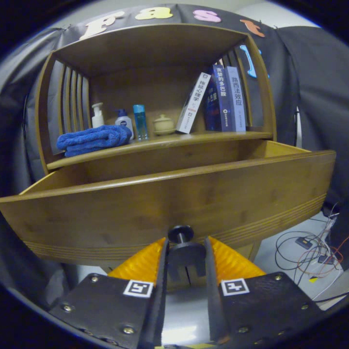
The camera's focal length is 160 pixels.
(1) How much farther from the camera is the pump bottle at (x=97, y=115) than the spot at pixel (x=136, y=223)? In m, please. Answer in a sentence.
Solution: The pump bottle at (x=97, y=115) sits 0.347 meters further back.
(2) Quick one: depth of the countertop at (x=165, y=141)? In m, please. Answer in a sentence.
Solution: Its depth is about 0.299 meters.
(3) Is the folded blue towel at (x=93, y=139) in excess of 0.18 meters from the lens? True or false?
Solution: true
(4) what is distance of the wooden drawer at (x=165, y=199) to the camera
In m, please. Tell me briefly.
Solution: About 0.143 meters.
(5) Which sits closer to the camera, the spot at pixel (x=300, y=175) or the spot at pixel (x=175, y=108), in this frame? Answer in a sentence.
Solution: The spot at pixel (x=300, y=175) sits closer.
